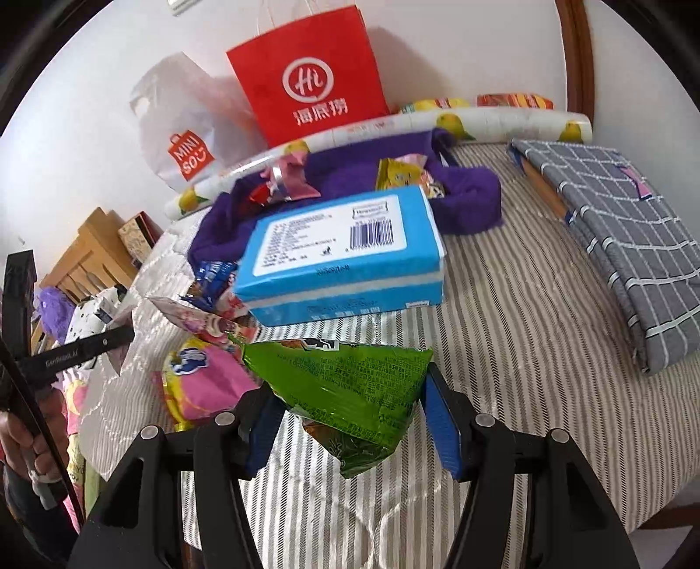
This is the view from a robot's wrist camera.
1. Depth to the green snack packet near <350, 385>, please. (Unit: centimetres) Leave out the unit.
9.5
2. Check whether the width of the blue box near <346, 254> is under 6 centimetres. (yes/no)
no
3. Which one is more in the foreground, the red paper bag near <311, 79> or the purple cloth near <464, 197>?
purple cloth
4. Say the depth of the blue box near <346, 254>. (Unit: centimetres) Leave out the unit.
17.8
